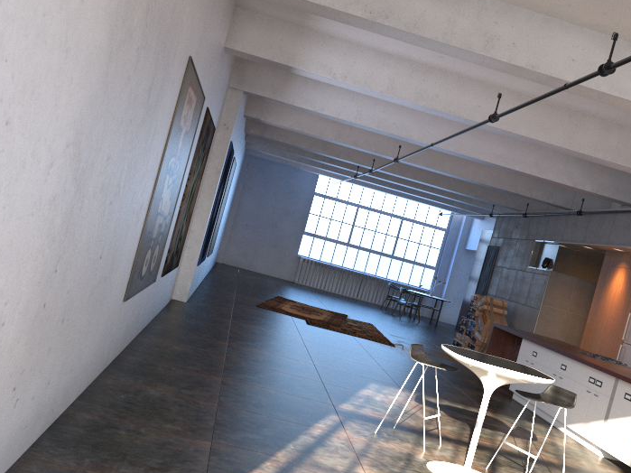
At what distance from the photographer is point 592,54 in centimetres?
716

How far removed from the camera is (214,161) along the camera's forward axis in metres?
12.7

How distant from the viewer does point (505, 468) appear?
690cm

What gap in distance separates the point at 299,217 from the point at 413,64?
52.8 ft

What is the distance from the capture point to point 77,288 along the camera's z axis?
451cm

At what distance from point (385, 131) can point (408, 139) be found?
0.42 m

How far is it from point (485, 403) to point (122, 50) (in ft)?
12.8

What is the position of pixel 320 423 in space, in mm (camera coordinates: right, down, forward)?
(48, 1591, 6760)

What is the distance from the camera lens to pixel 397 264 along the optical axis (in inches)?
1036

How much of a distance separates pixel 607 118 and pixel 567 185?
315cm

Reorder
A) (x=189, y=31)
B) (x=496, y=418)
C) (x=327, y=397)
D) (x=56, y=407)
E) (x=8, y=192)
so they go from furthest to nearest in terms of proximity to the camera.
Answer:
1. (x=496, y=418)
2. (x=327, y=397)
3. (x=189, y=31)
4. (x=56, y=407)
5. (x=8, y=192)

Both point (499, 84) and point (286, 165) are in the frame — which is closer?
point (499, 84)

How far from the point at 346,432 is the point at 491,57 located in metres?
3.51

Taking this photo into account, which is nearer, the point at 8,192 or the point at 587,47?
the point at 8,192

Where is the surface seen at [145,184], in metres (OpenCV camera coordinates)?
(-1.30, -0.40, 6.16)

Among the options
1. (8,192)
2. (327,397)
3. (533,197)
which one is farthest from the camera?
(533,197)

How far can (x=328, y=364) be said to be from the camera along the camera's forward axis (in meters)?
10.2

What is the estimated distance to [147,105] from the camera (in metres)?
5.24

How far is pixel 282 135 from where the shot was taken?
18434 mm

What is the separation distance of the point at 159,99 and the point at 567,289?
11891 millimetres

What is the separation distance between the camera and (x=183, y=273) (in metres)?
12.7

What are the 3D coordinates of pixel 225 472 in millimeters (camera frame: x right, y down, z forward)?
(-542, 1422, 4804)

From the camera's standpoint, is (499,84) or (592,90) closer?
(592,90)
